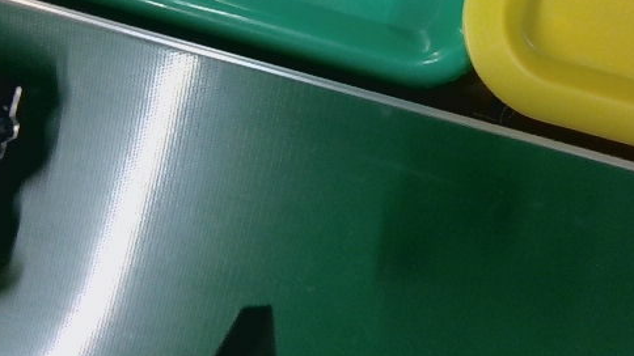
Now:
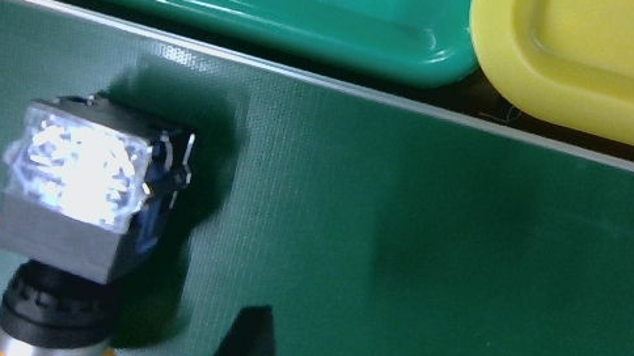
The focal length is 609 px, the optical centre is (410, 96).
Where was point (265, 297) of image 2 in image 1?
[266, 297]
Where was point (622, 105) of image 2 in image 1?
[615, 104]
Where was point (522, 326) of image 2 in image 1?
[518, 322]
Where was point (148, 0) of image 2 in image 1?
[146, 4]
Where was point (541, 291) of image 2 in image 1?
[537, 286]
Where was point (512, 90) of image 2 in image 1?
[506, 91]
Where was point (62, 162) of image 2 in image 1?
moved
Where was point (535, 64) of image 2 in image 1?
[528, 65]
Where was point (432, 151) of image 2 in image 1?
[429, 149]
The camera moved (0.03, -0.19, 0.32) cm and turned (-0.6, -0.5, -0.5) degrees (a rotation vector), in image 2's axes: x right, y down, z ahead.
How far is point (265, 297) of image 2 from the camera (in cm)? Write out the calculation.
Same point in image 1: (266, 297)
Lens distortion: small
Corrected for the turn = (266, 297) rotated by (0.6, 0.5, 0.5) degrees = (270, 288)
Parallax in y = 288 - 297 = -9 px, too small to triangulate
Depth by eye: about 17.8 cm
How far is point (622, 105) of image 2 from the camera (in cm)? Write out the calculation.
Same point in image 1: (615, 104)
Lens distortion: small
Corrected for the turn = (615, 104) rotated by (0.6, 0.5, 0.5) degrees = (621, 99)
Parallax in y = 99 - 105 = -6 px, too small to triangulate
Depth by eye: about 20.8 cm
